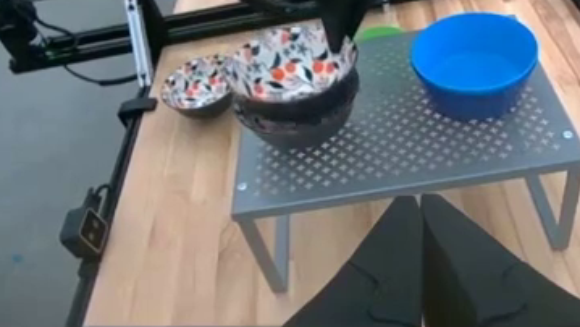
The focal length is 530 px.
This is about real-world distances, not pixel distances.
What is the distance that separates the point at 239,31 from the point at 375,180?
57.1 cm

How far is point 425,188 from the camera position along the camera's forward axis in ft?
1.490

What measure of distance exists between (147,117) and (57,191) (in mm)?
1335

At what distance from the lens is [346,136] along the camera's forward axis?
0.508 meters

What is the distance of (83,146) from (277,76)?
6.008 ft

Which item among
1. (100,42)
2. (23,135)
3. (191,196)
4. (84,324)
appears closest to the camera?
(84,324)

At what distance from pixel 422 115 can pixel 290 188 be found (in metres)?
0.147

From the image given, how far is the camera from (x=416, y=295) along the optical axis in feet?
0.214

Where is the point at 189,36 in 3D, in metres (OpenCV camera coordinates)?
(-0.175, -0.229, 0.962)

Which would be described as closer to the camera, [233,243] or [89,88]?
[233,243]

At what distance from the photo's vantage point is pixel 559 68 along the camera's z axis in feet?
2.322

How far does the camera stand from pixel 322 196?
46.9 centimetres

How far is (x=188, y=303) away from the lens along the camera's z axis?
24.06 inches

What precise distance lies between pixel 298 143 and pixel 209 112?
1.072 ft

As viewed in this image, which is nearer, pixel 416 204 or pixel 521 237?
pixel 416 204

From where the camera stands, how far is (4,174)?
217.0 centimetres

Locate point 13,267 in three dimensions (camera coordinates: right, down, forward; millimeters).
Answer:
(-865, 326, 1835)

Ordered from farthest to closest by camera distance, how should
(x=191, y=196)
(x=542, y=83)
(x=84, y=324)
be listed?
1. (x=191, y=196)
2. (x=84, y=324)
3. (x=542, y=83)

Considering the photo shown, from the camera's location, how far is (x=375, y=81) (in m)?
0.551

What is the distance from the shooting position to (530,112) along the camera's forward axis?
47.0 centimetres

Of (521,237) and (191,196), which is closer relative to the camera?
(521,237)

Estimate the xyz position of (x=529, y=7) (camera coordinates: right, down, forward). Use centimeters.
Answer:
(40.1, -26.2, 81.7)

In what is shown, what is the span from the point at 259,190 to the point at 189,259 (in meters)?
0.203
